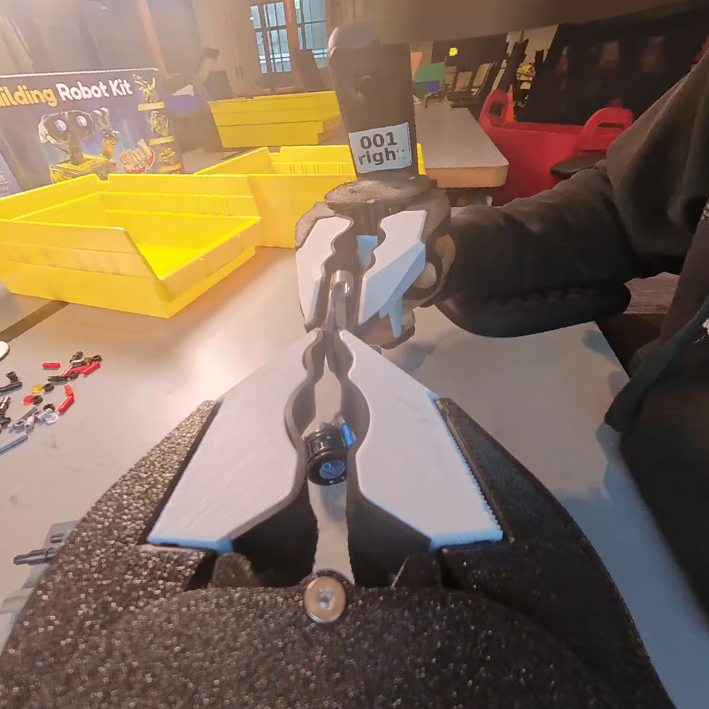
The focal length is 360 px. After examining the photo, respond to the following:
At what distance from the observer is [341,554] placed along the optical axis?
186mm

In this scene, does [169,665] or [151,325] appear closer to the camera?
[169,665]

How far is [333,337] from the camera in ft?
0.441

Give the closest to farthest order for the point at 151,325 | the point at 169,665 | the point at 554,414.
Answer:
the point at 169,665 → the point at 554,414 → the point at 151,325

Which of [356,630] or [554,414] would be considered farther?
[554,414]

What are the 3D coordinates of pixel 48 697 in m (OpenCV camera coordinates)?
(-0.037, 0.041, 0.040)

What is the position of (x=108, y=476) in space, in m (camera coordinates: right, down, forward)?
(-0.164, 0.081, 0.227)

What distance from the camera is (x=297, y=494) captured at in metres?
0.070

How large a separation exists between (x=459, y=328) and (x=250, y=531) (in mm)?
319

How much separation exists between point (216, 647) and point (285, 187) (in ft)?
1.654

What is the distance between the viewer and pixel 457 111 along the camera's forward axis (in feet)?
4.538

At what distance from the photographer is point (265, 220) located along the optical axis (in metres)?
0.517

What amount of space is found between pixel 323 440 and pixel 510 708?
17.5 centimetres

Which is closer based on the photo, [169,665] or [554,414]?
[169,665]

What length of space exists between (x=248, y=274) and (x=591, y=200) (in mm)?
373

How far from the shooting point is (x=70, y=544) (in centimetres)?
5.9

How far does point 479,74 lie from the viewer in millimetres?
3881

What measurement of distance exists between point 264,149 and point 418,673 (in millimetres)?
741

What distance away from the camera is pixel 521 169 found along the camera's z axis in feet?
3.211

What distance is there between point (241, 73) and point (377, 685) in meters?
4.551

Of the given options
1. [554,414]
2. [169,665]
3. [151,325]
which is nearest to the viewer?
[169,665]

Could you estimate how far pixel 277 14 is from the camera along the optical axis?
443.1 cm

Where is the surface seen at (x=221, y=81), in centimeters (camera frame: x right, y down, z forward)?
(-122.3, -244.4, 331.1)
